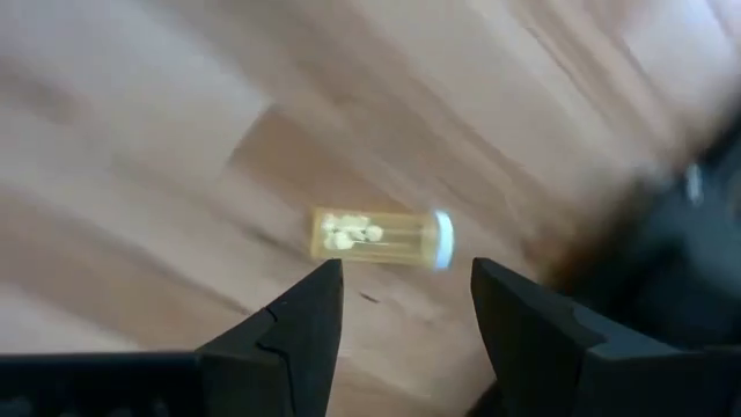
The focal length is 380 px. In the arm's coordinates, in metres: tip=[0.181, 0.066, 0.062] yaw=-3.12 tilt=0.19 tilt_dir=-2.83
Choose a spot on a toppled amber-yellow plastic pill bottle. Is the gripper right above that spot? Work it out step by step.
Toppled amber-yellow plastic pill bottle: at (382, 236)
Where the gripper would land: (370, 198)
Gap right in the image ≈ 0.007 m
Gap up in the image ≈ -0.020 m
Image right, in the arm's axes = (cos(yaw), sin(yaw)) = (cos(-3.12), sin(-3.12)) = (-1.000, -0.022)
Image up, in the arm's axes = (-sin(yaw), cos(yaw)) = (0.022, -1.000)
Move = gap right · image right + gap up · image up = 0.007 · (-1.000, -0.022) + (-0.020) · (0.022, -1.000) = (-0.007, 0.020) m
Goal = tip + move = (0.181, 0.066) + (-0.007, 0.020) = (0.174, 0.086) m
Distance to move = √((-0.007)² + 0.020²) = 0.021 m
Lined up (within 0.02 m)? 0.021 ≥ 0.02, so no
